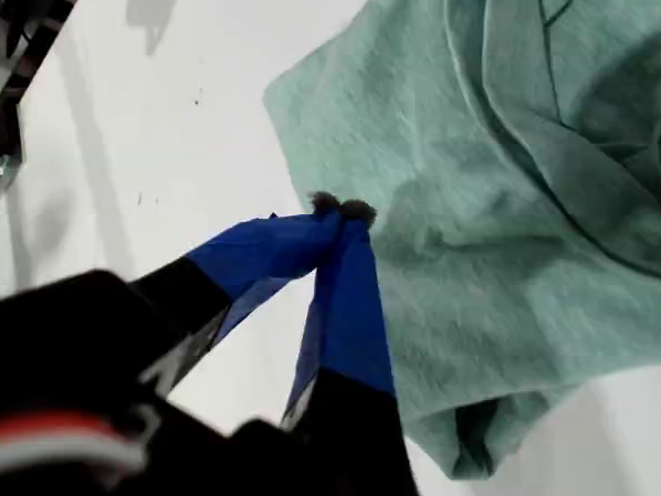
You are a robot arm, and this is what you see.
Q1. How far is the spot at pixel (591, 477) to the spot at pixel (566, 466)? Report lengths in cm. Answer in JSON.
A1. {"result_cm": 0.8}

Q2. Not the pixel distance, the real one: how far is the spot at pixel (159, 77) from the spot at pixel (642, 417)? Report lengths in cm. Answer in JSON.
A2. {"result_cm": 33.9}

Q3. What's the distance to the spot at pixel (192, 102) from the camera position? Report lengths in cm. Answer in JSON.
A3. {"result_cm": 34.7}

Q4. What's farther from the viewpoint: the spot at pixel (642, 417) or the spot at pixel (153, 106)? Answer in JSON.
A4. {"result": "spot at pixel (153, 106)"}

Q5. Quick one: depth of the spot at pixel (591, 477)? Report lengths in cm. Answer in JSON.
A5. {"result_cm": 18.1}

Q6. I want to know how far the spot at pixel (277, 10) is from the spot at pixel (153, 106). Report lengths in cm. Answer in JSON.
A6. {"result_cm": 12.9}

Q7. What distance separates the spot at pixel (566, 466) from the camera? Report lengths in cm. Answer in JSON.
A7. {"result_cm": 18.7}

